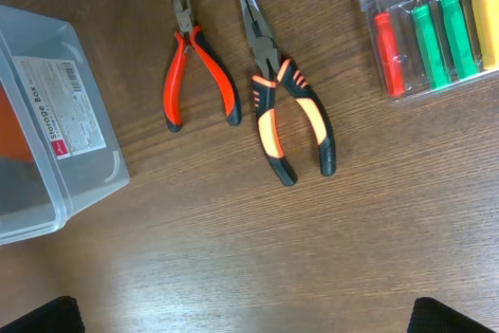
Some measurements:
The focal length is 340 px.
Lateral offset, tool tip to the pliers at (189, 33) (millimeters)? Left 45 mm
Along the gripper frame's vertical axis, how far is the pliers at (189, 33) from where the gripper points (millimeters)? Up 71 mm
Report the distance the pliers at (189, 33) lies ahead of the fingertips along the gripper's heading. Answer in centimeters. 22.8 cm
